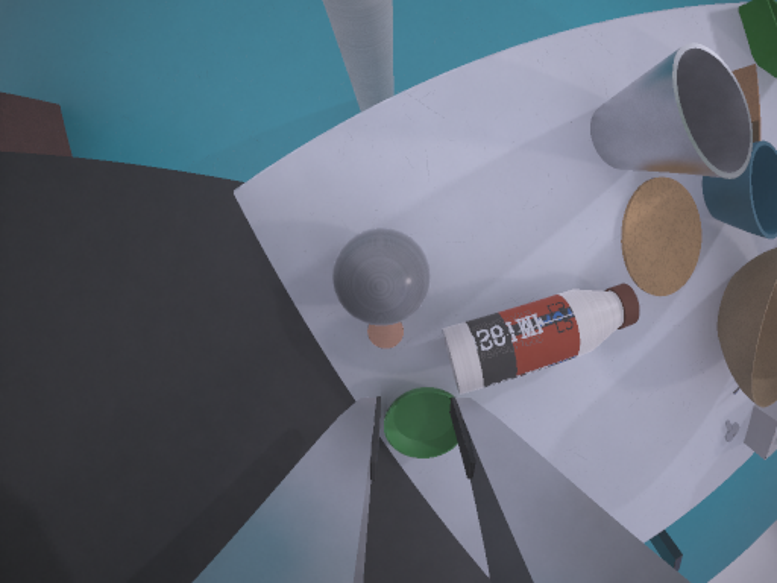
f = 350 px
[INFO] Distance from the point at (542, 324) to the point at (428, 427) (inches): 4.6
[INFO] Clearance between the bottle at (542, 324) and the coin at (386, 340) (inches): 1.0
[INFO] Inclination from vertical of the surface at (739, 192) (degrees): 7
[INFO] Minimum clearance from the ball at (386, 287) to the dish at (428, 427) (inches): 2.2
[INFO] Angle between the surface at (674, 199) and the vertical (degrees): 90
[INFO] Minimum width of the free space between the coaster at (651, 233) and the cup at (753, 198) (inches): 0.6
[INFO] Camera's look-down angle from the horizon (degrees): 77
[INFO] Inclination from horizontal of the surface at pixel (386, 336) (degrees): 0
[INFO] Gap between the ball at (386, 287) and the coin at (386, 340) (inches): 0.5
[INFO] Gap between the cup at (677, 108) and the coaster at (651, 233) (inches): 0.6
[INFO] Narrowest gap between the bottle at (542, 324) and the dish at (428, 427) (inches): 0.3
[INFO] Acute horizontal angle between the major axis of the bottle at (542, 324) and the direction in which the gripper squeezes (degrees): 17
